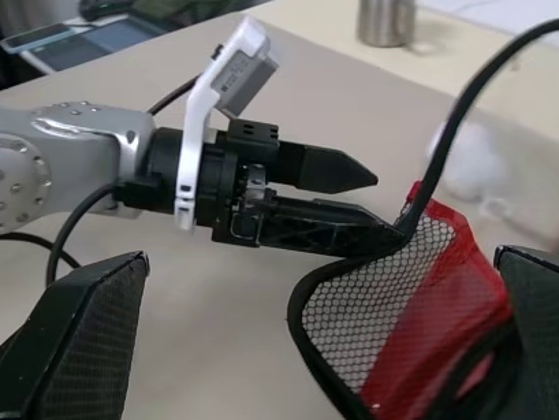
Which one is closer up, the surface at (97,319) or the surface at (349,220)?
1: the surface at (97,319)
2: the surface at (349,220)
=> 1
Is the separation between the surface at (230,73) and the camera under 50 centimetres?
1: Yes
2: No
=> 1
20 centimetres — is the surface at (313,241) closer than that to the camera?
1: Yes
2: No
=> 2
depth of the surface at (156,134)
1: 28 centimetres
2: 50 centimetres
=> 1
